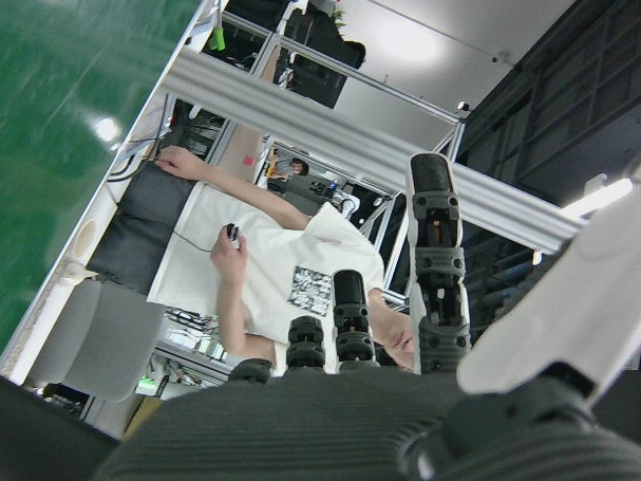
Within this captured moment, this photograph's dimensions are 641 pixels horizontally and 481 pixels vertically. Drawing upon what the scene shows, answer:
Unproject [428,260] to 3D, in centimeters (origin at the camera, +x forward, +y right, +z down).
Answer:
(17.3, 3.8, 0.7)

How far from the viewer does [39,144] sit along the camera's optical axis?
264 mm

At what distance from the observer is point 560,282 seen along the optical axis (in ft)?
0.251

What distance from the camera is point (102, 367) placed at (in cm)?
182.5

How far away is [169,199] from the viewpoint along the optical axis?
1312 mm

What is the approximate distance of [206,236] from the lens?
4.330ft

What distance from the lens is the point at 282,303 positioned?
1.350m

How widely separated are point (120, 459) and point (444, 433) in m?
0.051

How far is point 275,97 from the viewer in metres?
0.634

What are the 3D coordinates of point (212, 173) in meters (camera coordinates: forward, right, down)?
(1.371, -0.301, -0.186)

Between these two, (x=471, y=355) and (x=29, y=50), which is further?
(x=29, y=50)

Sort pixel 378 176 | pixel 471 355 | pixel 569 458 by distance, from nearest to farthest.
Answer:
pixel 569 458, pixel 471 355, pixel 378 176

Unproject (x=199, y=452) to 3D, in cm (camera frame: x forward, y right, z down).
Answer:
(7.6, -1.9, 3.3)

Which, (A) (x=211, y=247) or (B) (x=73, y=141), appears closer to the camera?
(B) (x=73, y=141)

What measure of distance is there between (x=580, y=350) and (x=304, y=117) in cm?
59.4

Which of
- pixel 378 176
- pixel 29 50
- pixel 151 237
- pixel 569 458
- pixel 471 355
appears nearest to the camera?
pixel 569 458

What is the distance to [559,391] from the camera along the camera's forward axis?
0.219 feet

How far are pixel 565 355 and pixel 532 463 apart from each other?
18 mm

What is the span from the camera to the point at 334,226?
4.841 feet

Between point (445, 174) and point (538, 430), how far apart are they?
0.459 feet

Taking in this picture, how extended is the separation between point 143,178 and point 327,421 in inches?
51.99

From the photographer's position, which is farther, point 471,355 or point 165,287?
point 165,287
